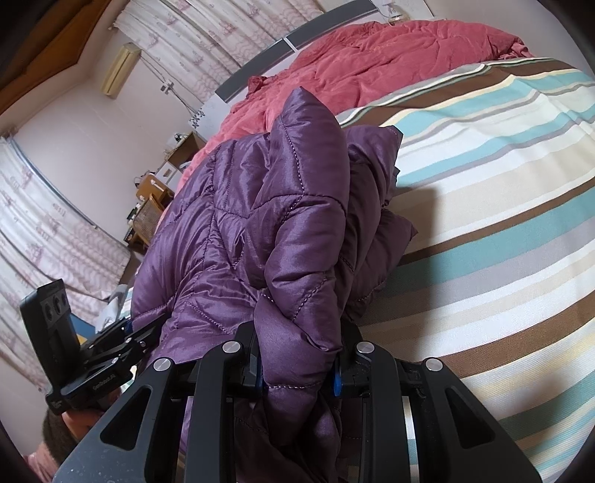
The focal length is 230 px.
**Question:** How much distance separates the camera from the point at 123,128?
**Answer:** About 193.7 cm from the camera.

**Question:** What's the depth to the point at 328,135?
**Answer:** The point at 328,135 sits about 8.9 cm away.

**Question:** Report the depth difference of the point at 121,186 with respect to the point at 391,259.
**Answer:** The point at 121,186 is 173.1 cm farther back.

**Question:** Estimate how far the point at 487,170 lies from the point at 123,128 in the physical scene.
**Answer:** That's roughly 328.5 cm.

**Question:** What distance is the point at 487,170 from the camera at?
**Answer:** About 14.3 cm.

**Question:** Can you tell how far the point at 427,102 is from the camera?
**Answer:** The depth is 23.5 cm.

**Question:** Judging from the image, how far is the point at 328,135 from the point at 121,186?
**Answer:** About 269.8 cm.

